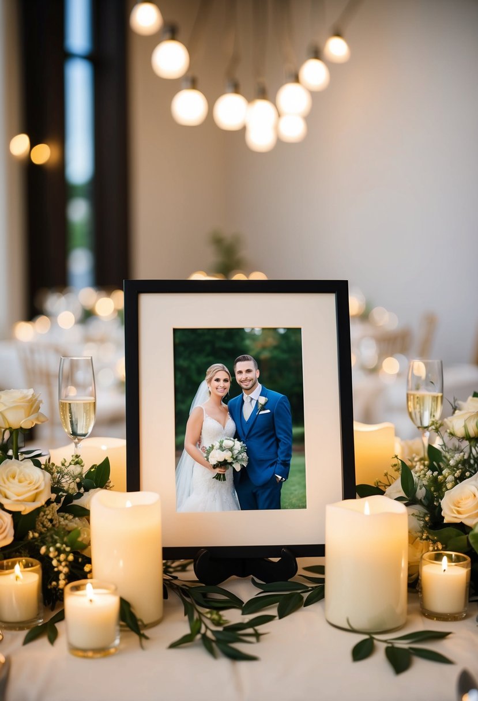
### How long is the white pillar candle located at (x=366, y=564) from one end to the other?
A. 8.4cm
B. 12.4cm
B. 12.4cm

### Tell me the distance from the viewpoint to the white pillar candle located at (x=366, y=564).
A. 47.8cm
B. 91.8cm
B. 91.8cm

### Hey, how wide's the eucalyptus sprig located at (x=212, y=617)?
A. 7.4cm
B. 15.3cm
A. 7.4cm

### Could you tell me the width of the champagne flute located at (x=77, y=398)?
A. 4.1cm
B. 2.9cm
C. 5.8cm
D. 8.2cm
A. 4.1cm

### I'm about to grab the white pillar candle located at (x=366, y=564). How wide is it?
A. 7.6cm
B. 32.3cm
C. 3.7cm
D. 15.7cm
A. 7.6cm

